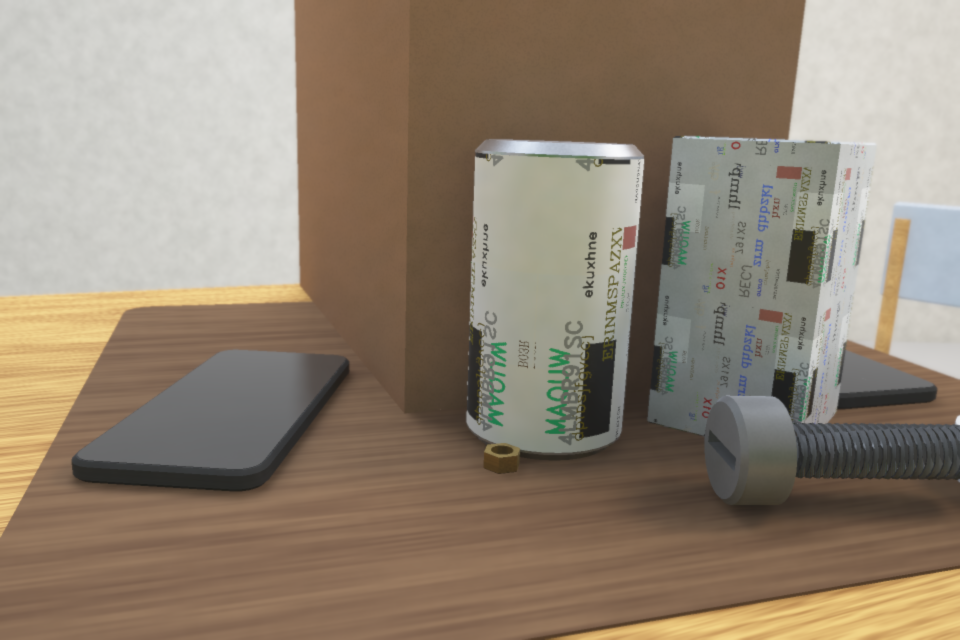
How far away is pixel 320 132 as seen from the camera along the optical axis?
1.656ft

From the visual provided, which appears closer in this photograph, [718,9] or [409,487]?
[409,487]

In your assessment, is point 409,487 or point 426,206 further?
point 426,206

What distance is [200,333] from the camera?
47.3 cm

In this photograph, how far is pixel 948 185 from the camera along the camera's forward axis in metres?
3.74

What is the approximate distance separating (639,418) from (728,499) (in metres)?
0.09

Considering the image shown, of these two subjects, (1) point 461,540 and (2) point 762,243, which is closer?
(1) point 461,540

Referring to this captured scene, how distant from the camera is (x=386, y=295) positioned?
0.37 meters

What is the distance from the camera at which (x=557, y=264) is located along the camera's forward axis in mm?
286

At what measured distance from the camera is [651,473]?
0.983 feet

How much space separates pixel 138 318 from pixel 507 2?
1.047ft

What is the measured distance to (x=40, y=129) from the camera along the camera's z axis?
137.66 inches

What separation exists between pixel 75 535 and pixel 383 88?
22.2cm

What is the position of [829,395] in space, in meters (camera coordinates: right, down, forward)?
(0.157, 0.034, 0.351)

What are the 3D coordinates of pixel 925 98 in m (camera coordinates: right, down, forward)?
(2.072, -1.030, 3.634)

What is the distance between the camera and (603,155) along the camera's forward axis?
279 mm

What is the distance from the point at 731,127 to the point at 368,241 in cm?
18.8
